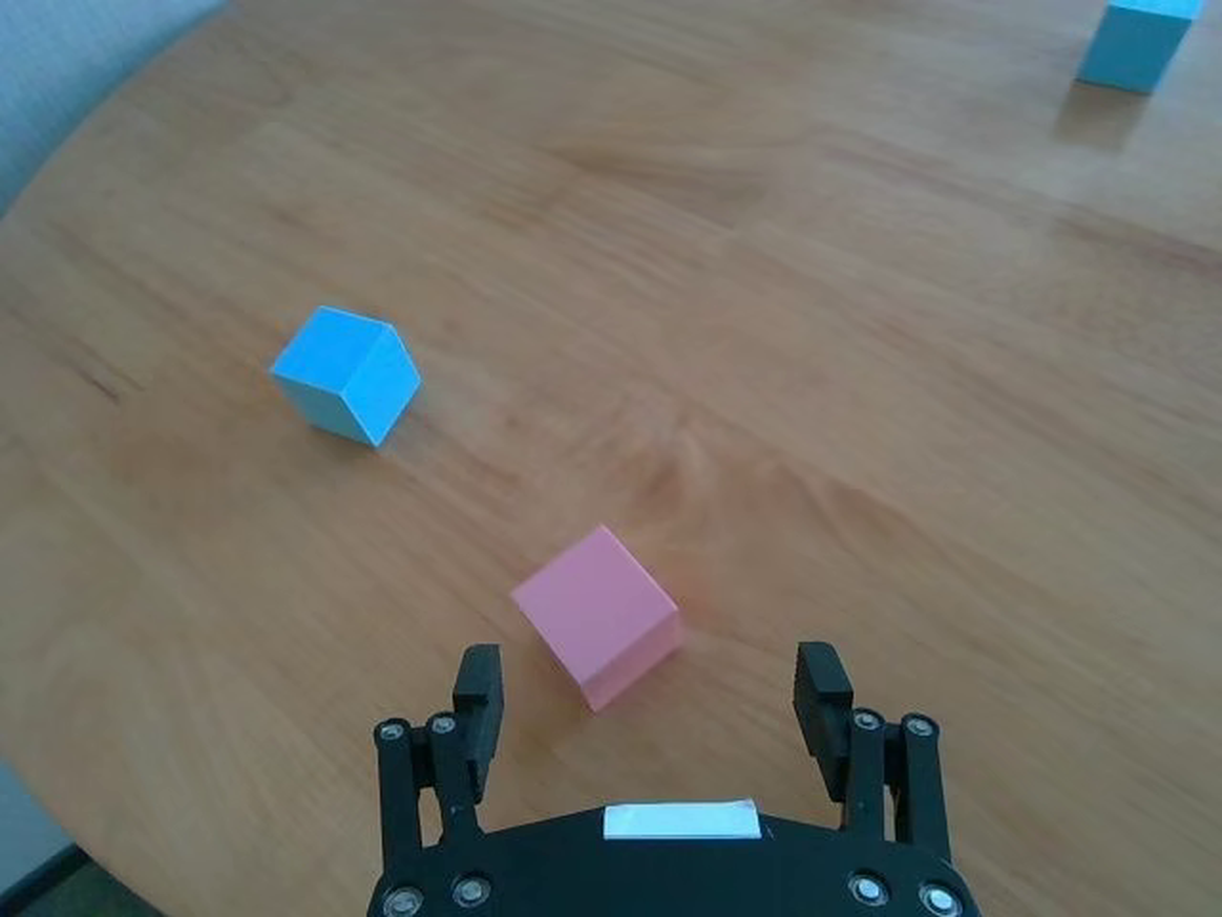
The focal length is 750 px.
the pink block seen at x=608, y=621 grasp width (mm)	30
